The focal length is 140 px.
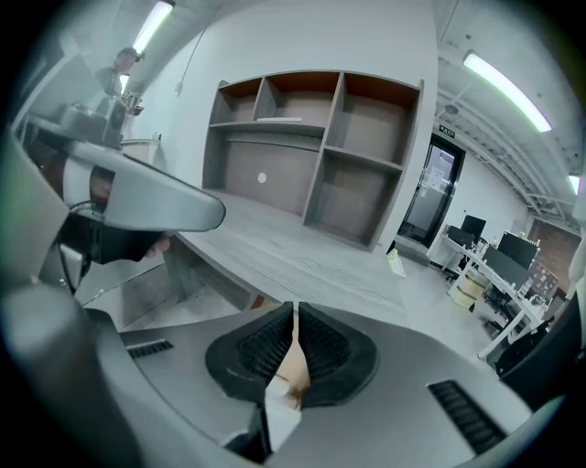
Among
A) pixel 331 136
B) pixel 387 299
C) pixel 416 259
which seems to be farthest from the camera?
pixel 416 259

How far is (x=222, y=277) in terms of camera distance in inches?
27.88

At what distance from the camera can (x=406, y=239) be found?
8.792 feet

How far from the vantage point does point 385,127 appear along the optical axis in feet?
1.239

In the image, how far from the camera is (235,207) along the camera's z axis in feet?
1.656

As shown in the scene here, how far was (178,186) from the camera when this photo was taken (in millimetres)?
64

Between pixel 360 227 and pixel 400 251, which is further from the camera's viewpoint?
pixel 400 251

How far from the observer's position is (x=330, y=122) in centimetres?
35.5

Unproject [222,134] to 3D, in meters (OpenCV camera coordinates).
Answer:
(-0.398, -0.549, 0.611)

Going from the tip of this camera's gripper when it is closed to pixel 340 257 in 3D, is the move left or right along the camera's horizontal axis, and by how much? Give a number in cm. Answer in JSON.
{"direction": "right", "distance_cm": 12.4}

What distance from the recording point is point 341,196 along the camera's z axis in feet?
1.724

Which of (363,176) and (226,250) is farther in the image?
(363,176)

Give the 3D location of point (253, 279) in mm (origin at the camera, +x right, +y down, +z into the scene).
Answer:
(-69, 73, 215)

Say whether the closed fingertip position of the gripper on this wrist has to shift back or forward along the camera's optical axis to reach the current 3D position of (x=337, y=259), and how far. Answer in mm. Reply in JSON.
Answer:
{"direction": "forward", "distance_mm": 231}

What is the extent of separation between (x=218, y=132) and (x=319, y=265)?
2.703 ft

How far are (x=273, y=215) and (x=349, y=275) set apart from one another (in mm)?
353

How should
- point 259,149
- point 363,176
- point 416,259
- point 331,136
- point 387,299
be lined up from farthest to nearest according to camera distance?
point 416,259
point 259,149
point 363,176
point 331,136
point 387,299

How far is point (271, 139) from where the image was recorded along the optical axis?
21.86 inches

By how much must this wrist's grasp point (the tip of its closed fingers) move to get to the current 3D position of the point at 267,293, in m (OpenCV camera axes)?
(-0.035, 0.036, 0.090)

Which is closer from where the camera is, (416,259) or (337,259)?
(337,259)

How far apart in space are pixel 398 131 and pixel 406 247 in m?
3.207

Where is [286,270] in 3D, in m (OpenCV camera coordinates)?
(-0.018, 0.067, 0.257)

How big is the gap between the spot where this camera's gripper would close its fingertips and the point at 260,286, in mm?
113

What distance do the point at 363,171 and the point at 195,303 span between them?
1.177 m

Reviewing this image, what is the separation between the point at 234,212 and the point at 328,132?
40.4 centimetres

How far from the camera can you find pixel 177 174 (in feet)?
3.199

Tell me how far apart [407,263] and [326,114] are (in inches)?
117.32
